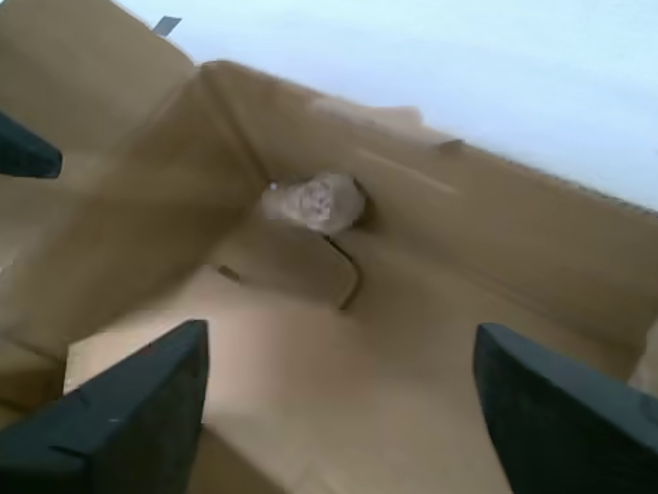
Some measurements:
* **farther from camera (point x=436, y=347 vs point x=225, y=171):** Point x=225, y=171.
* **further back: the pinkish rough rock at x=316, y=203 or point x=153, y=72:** The pinkish rough rock at x=316, y=203.
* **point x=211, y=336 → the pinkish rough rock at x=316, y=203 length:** 97 millimetres.
